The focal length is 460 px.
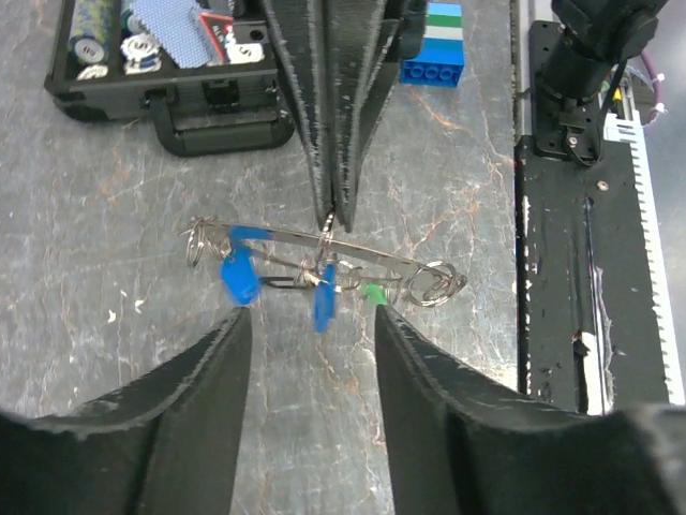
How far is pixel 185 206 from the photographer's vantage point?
0.441 meters

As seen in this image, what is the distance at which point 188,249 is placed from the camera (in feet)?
1.369

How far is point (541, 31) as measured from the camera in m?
0.560

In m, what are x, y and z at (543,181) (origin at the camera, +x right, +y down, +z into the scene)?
(0.201, -0.076, 0.476)

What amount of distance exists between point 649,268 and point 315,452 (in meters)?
0.343

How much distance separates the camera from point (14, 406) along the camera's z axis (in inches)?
13.94

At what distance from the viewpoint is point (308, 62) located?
14.1 centimetres

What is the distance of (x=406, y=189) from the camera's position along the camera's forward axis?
464mm

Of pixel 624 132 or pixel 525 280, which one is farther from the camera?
pixel 624 132

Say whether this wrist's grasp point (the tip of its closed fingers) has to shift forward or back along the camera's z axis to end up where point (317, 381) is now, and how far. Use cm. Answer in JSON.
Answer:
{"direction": "forward", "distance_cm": 23.1}

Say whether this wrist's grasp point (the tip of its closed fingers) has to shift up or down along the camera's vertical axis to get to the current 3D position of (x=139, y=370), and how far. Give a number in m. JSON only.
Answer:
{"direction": "down", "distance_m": 0.075}

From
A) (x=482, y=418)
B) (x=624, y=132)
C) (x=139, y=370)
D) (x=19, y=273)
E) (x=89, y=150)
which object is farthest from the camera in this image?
(x=624, y=132)

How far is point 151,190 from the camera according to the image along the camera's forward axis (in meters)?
0.447

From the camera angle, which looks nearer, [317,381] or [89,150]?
[317,381]

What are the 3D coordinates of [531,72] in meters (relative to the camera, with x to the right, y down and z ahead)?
(0.212, -0.209, 0.536)

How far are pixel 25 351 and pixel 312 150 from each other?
1.180 feet

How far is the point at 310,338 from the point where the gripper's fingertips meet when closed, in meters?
0.251

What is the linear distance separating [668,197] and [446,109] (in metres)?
0.236

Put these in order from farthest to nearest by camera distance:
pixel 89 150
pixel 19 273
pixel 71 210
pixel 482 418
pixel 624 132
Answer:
pixel 624 132, pixel 89 150, pixel 71 210, pixel 19 273, pixel 482 418

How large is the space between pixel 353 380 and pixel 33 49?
0.521m

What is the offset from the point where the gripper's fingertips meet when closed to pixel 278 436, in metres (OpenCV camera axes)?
(-0.041, 0.121, 0.211)

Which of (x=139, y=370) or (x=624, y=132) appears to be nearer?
(x=139, y=370)

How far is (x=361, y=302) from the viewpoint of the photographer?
412mm

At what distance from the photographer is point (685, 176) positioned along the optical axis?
48.8 cm

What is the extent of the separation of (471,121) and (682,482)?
1.686 feet

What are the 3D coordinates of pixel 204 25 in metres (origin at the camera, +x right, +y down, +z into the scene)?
(-0.140, -0.234, 0.458)

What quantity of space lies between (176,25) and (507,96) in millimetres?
360
